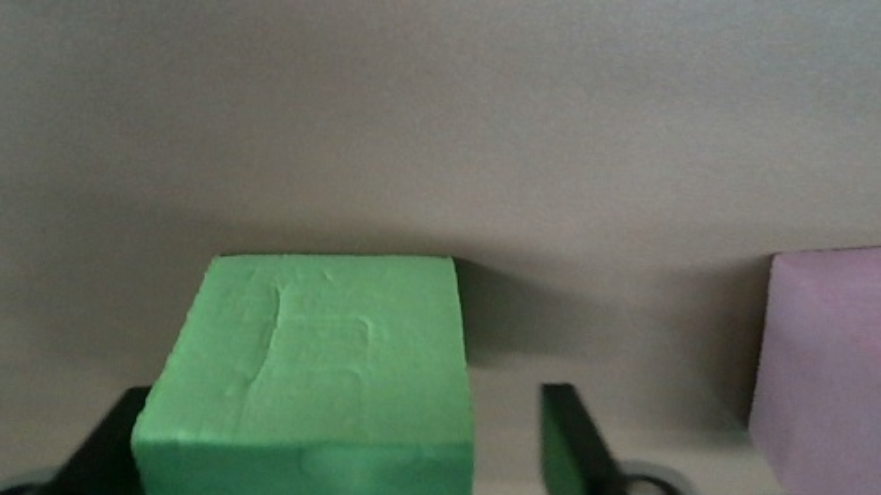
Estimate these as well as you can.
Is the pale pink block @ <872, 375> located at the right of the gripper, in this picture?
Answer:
Yes.
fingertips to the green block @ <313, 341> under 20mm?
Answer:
No.
